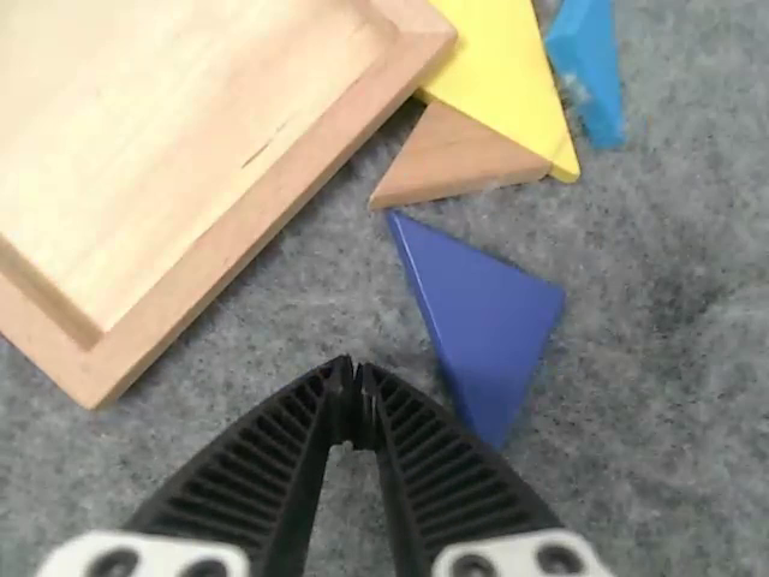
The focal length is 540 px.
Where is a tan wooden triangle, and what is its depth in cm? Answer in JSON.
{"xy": [452, 162], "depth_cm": 13.3}
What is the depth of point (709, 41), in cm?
15.4
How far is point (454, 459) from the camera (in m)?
0.097
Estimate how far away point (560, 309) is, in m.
0.135
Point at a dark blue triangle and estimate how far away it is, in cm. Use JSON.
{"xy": [481, 316], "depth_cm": 13.1}
